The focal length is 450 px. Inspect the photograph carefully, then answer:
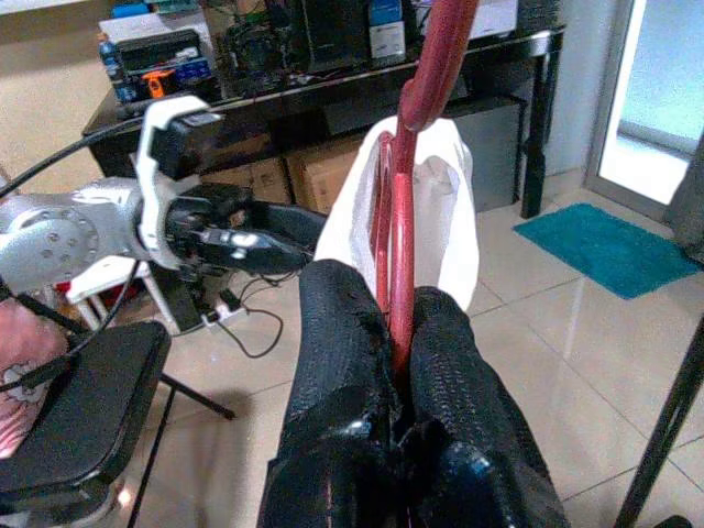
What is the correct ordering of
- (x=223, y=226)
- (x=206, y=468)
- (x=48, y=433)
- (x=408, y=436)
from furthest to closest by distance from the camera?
1. (x=206, y=468)
2. (x=48, y=433)
3. (x=223, y=226)
4. (x=408, y=436)

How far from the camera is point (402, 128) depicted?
0.083 meters

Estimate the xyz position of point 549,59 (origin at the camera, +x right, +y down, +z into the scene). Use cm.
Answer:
(57.4, -58.6, 129.8)

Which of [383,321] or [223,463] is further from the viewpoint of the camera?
[223,463]

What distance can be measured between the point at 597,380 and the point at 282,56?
3.796 ft

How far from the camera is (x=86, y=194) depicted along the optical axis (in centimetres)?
30.6

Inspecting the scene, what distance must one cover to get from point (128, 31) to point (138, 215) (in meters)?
1.305

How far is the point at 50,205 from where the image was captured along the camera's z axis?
28.1 cm

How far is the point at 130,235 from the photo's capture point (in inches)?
11.97

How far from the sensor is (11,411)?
29.61 inches

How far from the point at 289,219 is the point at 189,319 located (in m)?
1.276

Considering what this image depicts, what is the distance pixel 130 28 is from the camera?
1.301m

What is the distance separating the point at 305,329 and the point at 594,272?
1.391m

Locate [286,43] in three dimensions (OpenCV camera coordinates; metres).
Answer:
(-0.188, -0.593, 1.211)

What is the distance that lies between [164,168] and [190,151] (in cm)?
2.1

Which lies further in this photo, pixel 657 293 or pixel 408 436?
pixel 657 293

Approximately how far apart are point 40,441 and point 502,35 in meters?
1.437

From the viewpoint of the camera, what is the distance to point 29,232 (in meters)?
0.268

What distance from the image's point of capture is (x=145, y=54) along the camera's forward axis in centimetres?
120.7

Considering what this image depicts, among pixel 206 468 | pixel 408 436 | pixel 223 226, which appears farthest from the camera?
pixel 206 468

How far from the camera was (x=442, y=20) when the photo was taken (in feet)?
0.221

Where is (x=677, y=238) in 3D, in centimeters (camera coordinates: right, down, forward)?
(85.9, -5.5, 117.6)

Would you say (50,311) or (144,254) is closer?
(144,254)
